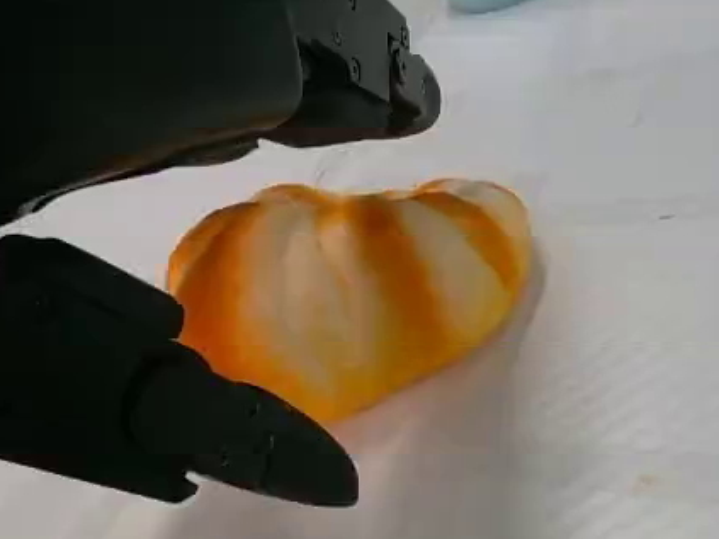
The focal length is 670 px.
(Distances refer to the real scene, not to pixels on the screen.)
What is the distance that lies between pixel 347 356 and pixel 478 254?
44mm

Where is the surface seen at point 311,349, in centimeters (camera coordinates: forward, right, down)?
(15.7, -1.1, 1.9)

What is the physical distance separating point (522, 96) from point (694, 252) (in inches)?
5.13

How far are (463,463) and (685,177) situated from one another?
121 millimetres

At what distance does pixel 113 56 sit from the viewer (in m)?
0.066

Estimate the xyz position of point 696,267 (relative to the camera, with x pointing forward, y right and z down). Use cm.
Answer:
(18.3, 8.9, 0.0)

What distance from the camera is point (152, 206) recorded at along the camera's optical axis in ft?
1.114

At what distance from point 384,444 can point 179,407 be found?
8.3cm

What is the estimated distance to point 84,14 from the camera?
0.063 metres

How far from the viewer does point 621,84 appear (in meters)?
0.275

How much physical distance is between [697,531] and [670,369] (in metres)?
0.042

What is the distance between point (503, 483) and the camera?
0.492 ft

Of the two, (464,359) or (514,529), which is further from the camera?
(464,359)

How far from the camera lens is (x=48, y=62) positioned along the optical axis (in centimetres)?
6.1

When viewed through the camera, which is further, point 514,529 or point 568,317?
point 568,317

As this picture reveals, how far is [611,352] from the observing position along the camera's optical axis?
170 millimetres

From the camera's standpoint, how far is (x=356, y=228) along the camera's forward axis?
0.165 meters

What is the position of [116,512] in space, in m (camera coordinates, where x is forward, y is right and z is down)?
(0.180, -0.068, 0.068)

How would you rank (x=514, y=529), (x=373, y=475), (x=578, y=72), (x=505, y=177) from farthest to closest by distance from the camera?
(x=578, y=72) → (x=505, y=177) → (x=373, y=475) → (x=514, y=529)

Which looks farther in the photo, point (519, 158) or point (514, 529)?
point (519, 158)

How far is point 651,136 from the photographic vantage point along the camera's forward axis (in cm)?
23.9

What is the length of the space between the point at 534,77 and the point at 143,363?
0.845 ft

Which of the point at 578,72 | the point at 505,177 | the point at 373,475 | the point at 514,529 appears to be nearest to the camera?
the point at 514,529
